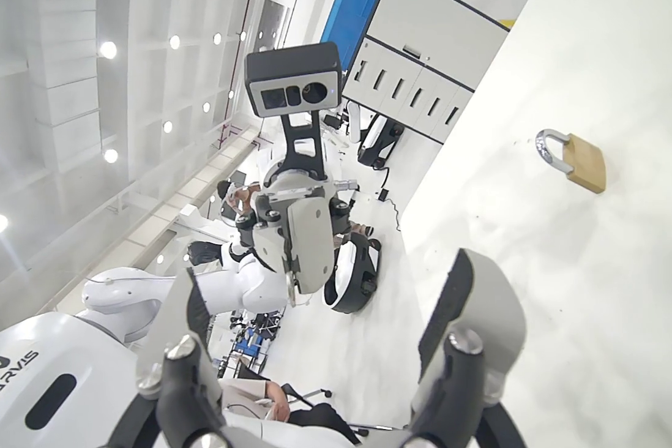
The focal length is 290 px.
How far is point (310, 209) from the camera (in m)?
0.179
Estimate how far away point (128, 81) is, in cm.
381.2
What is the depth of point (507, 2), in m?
2.029
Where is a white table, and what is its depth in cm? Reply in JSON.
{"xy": [581, 318], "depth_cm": 21.1}
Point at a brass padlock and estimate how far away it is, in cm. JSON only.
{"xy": [579, 162], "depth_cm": 22.7}
